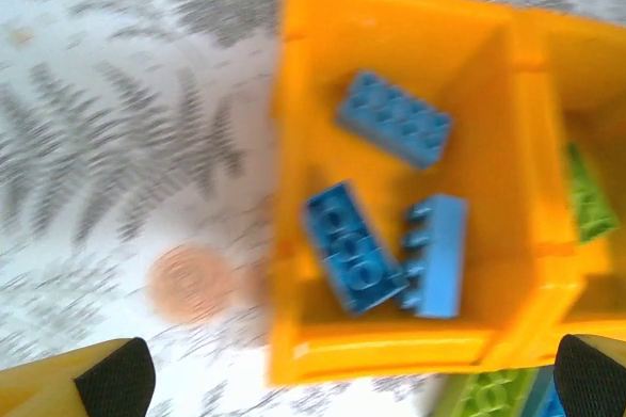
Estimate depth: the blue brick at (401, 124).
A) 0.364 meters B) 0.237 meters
B
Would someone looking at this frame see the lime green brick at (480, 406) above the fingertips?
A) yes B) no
B
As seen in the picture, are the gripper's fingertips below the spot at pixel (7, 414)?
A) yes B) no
B
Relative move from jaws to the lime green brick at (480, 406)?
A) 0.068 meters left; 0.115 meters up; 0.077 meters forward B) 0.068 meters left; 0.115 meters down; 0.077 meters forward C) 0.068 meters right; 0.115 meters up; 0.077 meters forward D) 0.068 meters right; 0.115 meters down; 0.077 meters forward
D
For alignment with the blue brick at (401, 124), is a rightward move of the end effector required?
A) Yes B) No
A
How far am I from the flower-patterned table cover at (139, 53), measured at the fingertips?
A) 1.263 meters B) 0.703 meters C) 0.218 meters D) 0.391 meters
C
